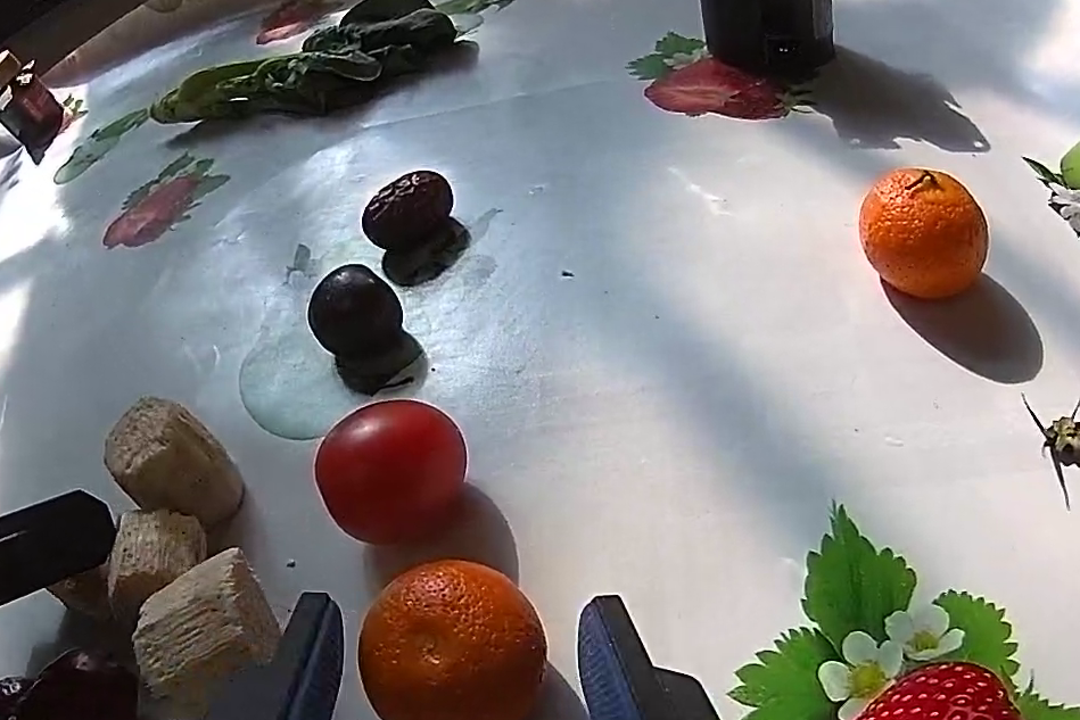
between the black container at pixel (765, 1) and the red tomato at pixel (393, 463), the smaller one irl is the red tomato.
Left/right direction to push the black container at pixel (765, 1) to the red tomato at pixel (393, 463): left.
Horizontal move in the image needed to bring the black container at pixel (765, 1) to the orange at pixel (450, 643): left.
The way the black container at pixel (765, 1) must go, vertically in the frame, to land at the red tomato at pixel (393, 463) is down.
Carrying the orange at pixel (450, 643) to the small bottle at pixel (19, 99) means a horizontal move to the left in the frame.
The way the orange at pixel (450, 643) must go, vertically in the frame, to land at the small bottle is up.
The depth of the orange at pixel (450, 643) relative to the small bottle, from the camera's perspective: closer.
Pushing the small bottle to the black container at pixel (765, 1) moves it, in depth from the camera, closer
